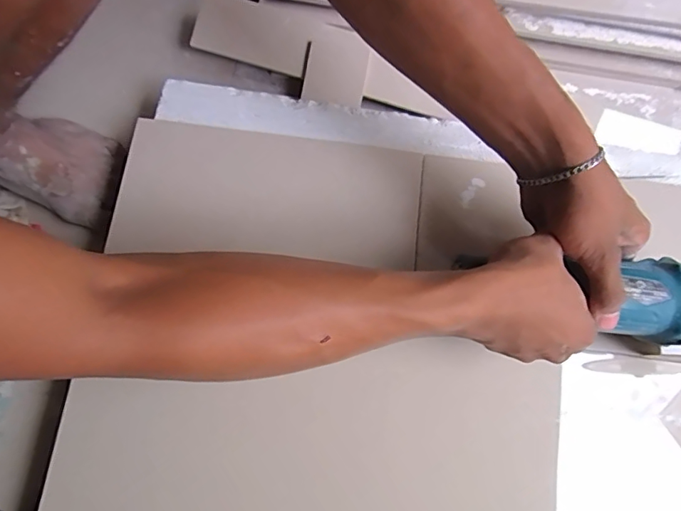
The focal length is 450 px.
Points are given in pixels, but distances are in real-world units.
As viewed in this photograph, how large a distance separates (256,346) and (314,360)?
42 mm

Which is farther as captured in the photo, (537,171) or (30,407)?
(30,407)

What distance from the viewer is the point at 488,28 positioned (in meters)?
0.323

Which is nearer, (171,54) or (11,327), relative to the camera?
(11,327)

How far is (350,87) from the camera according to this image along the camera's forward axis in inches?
21.65

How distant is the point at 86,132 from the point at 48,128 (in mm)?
38

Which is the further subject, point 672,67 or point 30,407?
point 672,67

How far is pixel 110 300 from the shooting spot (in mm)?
236

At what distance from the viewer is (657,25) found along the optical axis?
0.534 metres

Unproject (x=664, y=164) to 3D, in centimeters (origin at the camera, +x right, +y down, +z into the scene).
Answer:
(34.4, -9.5, 50.2)

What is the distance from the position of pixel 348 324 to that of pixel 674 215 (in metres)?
0.408

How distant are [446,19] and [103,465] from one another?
1.947ft

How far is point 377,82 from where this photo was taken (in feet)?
1.779

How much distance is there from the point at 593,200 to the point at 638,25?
1.074 ft

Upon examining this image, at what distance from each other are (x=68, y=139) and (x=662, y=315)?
0.607 meters

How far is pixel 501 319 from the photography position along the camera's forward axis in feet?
1.012

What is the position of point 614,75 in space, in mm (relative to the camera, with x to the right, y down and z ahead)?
(328, -216, 570)

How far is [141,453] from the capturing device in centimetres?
54.9

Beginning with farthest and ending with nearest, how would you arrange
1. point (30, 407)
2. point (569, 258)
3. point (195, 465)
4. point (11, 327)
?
point (195, 465) → point (30, 407) → point (569, 258) → point (11, 327)

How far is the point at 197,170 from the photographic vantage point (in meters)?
0.478

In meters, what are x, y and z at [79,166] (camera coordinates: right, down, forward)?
(-0.293, -0.100, 0.498)

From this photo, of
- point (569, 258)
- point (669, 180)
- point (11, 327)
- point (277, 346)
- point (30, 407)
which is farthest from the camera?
point (669, 180)

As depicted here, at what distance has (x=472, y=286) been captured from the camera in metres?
0.300
